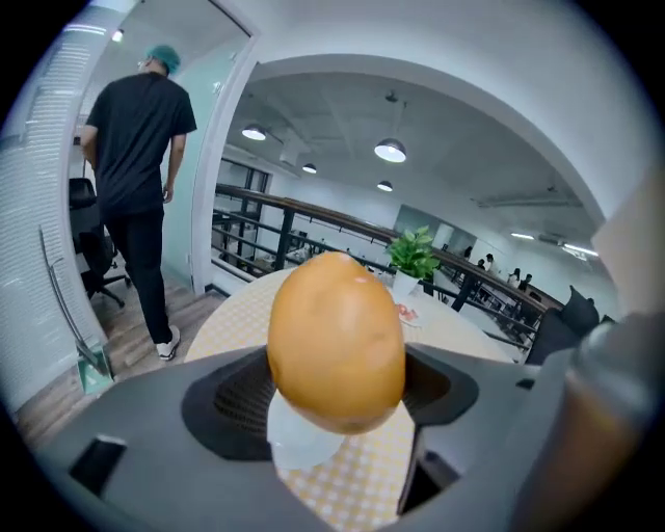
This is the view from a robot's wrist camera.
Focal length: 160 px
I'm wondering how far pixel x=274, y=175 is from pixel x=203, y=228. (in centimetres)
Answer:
584.2 centimetres
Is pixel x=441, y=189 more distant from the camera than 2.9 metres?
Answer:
yep
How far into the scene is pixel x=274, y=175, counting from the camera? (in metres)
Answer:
5.613 metres
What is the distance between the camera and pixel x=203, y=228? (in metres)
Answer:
1.051 metres
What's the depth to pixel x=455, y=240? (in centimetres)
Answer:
540.3 centimetres
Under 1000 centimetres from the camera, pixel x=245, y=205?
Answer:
yep
